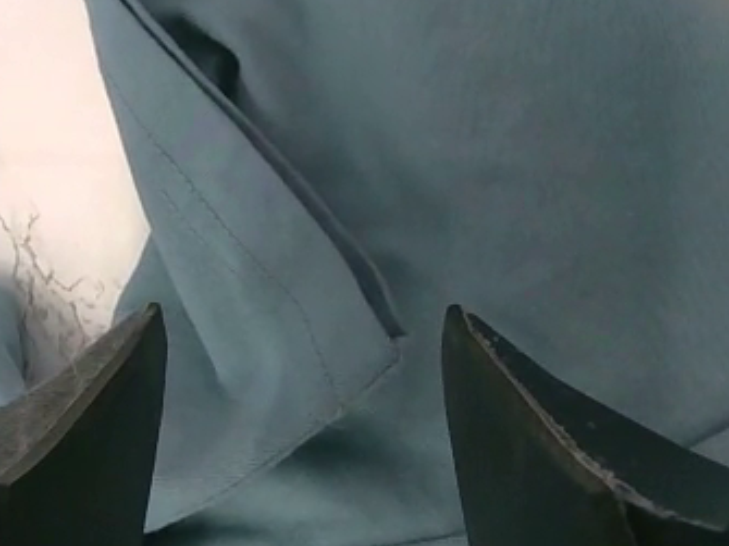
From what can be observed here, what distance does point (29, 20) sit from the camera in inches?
8.01

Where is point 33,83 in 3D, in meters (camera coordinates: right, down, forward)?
(-0.082, -0.047, 0.204)

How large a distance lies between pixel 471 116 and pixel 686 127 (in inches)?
1.58

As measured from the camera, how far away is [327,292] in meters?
0.17

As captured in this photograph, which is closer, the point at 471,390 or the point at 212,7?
the point at 471,390

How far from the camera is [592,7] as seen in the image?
16.3cm

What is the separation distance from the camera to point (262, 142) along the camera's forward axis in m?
0.18

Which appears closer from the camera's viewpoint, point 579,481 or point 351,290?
point 579,481

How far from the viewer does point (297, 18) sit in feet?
0.60

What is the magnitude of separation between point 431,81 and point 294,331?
5.8 centimetres

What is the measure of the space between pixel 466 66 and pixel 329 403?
73 mm

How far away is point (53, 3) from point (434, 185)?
106 millimetres

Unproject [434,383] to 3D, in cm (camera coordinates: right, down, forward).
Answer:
(1.4, 2.3, 17.9)

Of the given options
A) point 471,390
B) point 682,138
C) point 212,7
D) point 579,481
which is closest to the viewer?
point 579,481

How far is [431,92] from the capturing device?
172mm

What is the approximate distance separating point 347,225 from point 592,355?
0.183 ft

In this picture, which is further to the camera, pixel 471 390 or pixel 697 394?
pixel 697 394

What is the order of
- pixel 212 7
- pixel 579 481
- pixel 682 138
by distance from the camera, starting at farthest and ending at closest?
pixel 212 7 → pixel 682 138 → pixel 579 481

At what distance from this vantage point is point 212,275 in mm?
177

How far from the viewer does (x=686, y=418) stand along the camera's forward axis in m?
0.17

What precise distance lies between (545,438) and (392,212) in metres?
0.09

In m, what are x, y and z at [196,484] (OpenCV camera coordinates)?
(-0.036, 0.045, 0.182)

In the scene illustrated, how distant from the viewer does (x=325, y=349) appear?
0.17 metres
